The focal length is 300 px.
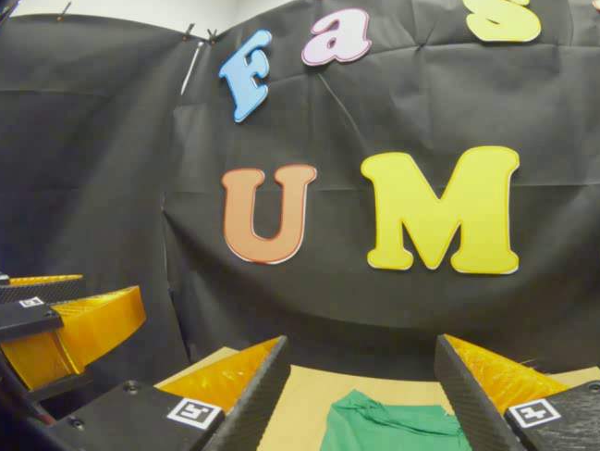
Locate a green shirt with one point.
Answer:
(397, 449)

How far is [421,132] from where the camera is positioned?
0.578m

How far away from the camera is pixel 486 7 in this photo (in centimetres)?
41.0

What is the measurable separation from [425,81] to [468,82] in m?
0.099

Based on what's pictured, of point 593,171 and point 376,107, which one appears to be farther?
point 376,107

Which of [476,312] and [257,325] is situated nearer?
[476,312]

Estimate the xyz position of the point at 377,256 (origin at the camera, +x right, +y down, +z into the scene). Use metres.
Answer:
(0.181, 0.085, 0.676)

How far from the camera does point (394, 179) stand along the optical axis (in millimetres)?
633

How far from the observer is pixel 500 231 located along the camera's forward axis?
508 mm

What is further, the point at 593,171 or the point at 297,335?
the point at 297,335

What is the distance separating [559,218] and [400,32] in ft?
2.060

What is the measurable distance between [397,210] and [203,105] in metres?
0.792

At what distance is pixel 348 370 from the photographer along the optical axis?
75.2cm

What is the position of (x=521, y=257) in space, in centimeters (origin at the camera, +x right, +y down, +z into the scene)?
(45.6, 8.4, 48.7)

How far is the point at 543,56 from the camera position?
375 millimetres

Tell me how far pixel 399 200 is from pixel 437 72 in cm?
35.5

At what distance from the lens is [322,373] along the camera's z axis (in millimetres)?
726

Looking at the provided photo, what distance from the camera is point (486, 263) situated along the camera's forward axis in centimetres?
53.4
